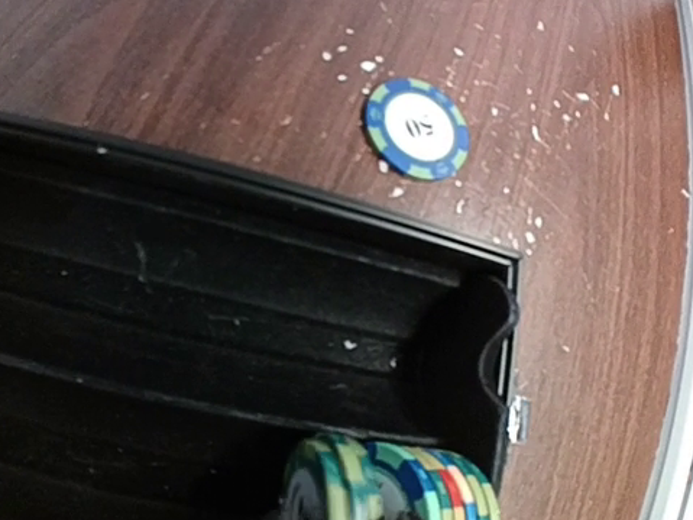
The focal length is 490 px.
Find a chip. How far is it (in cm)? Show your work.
Location: (418, 129)
Opposite edges: (376, 88), (458, 170)
Span in pixels = sqrt((458 - 376)^2 + (170 - 88)^2) = 116 px
Real span ≈ 4.0 cm
Distance from the camera = focal length * real span / span in pixels = 490 * 4.0 / 116 = 16.9 cm
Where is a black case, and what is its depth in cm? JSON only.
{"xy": [113, 325], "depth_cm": 11.5}
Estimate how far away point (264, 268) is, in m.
0.125
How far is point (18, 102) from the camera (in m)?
0.123
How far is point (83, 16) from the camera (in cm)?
13.4
